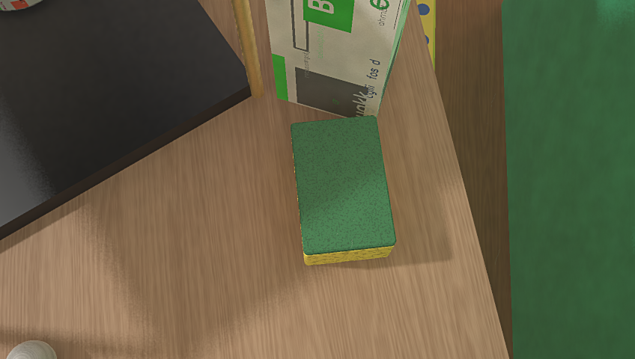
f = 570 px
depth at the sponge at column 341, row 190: 35.7 centimetres
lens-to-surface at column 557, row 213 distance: 80.3 centimetres
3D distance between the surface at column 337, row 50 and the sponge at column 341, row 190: 8.5 centimetres
